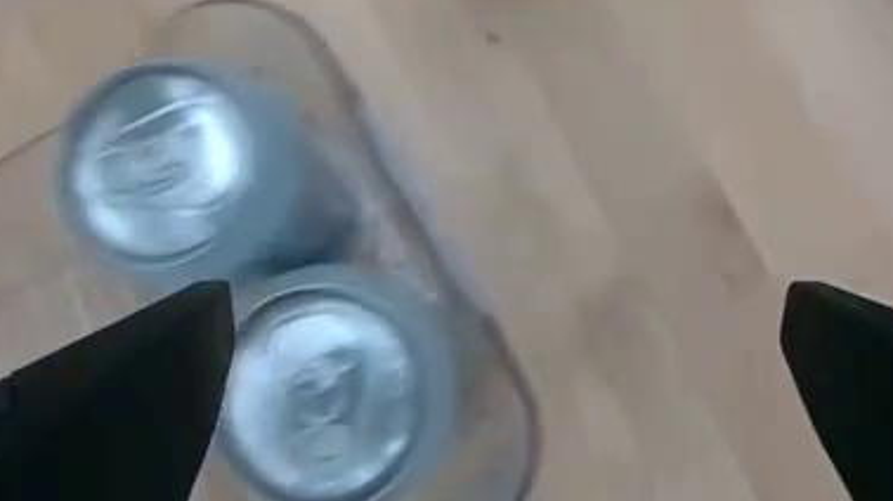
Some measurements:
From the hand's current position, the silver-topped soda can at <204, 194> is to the left.
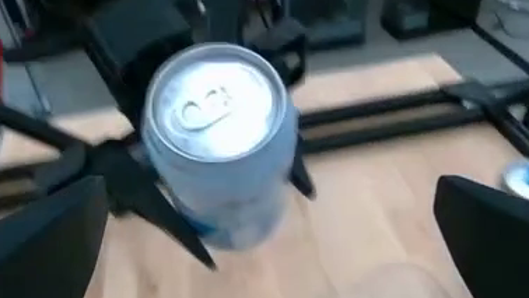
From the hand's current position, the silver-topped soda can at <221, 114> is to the left.
